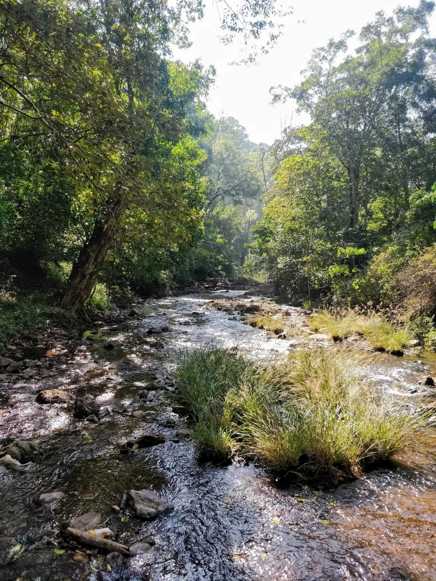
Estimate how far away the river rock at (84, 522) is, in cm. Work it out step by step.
Edge pixels: (69, 527), (100, 516)
True size ≈ 26.1 cm
Size in the image = √((100 - 69)² + (527 - 516)²) = 33 px
Focal length ≈ 320 px
Depth = focal length × true size / size in the image = 320 × 26.1 / 33 = 253.1 cm
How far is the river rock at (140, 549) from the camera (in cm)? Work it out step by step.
Edge pixels: (129, 550), (152, 546)
True size ≈ 17.2 cm
Size in the image = √((152 - 129)² + (550 - 546)²) = 23 px
Depth = focal length × true size / size in the image = 320 × 17.2 / 23 = 239.3 cm
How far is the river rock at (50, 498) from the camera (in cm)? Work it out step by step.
Edge pixels: (38, 500), (62, 495)
True size ≈ 21.5 cm
Size in the image = √((62 - 38)² + (500 - 495)²) = 25 px
Depth = focal length × true size / size in the image = 320 × 21.5 / 25 = 275.2 cm
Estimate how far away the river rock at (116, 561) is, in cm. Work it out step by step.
Edge pixels: (105, 561), (127, 561)
True size ≈ 15.2 cm
Size in the image = 127 - 105 = 22 px
Depth = focal length × true size / size in the image = 320 × 15.2 / 22 = 221.1 cm
